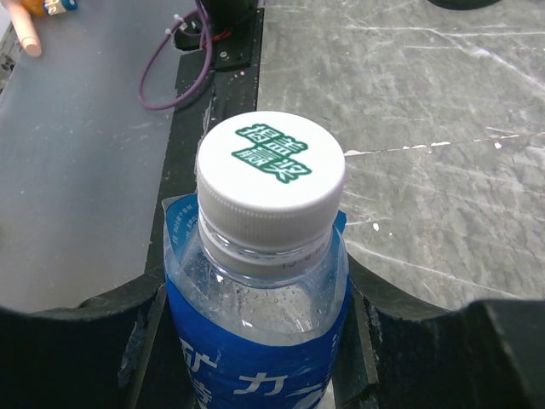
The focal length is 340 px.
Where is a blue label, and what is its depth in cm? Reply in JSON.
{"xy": [237, 372], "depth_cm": 7.8}
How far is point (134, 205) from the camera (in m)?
0.416
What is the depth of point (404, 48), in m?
0.400
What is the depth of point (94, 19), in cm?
62.0
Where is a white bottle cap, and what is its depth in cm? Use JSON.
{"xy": [271, 169], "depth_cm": 6.0}
